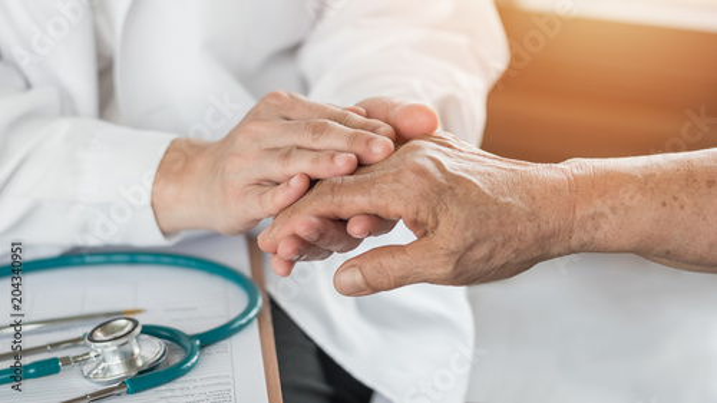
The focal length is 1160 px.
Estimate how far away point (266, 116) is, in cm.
72.3
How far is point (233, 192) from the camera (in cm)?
70.0
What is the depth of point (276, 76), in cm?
88.0
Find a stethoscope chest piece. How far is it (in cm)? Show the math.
Position in the image: (121, 352)
Opposite edges: (82, 367), (162, 342)
Size in the image = √((162 - 82)² + (367 - 342)²) = 84 px
Real size ≈ 4.4 cm
Distance from the camera = focal length × real size / size in the image = 1160 × 4.4 / 84 = 60.8 cm
